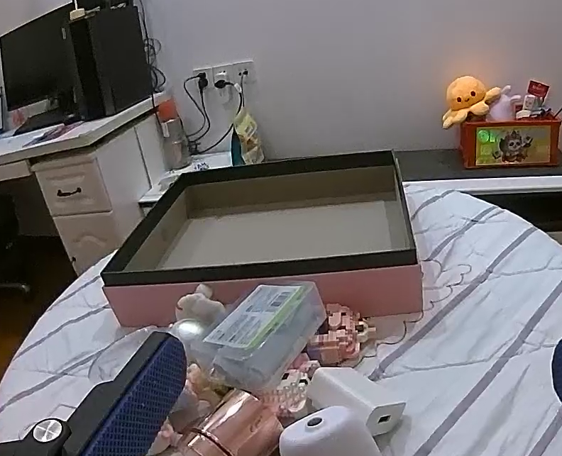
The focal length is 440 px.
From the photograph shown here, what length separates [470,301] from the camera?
0.337 meters

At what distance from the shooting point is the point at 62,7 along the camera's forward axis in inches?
56.85

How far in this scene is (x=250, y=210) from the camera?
566mm

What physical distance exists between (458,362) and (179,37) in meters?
1.622

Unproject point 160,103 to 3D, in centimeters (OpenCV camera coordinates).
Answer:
(-47.5, -46.7, 159.5)

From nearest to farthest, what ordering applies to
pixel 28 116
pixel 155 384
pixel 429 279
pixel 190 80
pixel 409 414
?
pixel 155 384 < pixel 409 414 < pixel 429 279 < pixel 190 80 < pixel 28 116

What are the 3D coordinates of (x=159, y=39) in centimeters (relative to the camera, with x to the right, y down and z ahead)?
(-51.3, -73.5, 159.2)

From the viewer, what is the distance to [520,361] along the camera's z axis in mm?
266

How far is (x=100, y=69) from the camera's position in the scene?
4.435 feet

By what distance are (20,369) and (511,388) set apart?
1.399ft

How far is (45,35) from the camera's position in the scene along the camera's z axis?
1.520 m

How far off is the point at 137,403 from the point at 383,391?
0.667 ft

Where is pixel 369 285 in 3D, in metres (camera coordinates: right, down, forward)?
(0.068, 0.045, 0.337)

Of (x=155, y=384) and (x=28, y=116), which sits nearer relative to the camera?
(x=155, y=384)

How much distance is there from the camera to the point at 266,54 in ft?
5.006

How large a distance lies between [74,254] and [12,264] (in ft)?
2.480

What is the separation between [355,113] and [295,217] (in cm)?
112.5

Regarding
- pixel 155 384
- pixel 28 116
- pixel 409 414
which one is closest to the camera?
pixel 155 384

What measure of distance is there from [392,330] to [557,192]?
3.534 ft

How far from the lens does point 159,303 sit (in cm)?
38.0

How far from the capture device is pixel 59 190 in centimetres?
135.4

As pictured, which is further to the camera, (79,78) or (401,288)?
(79,78)

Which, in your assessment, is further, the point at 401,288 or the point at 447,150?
the point at 447,150
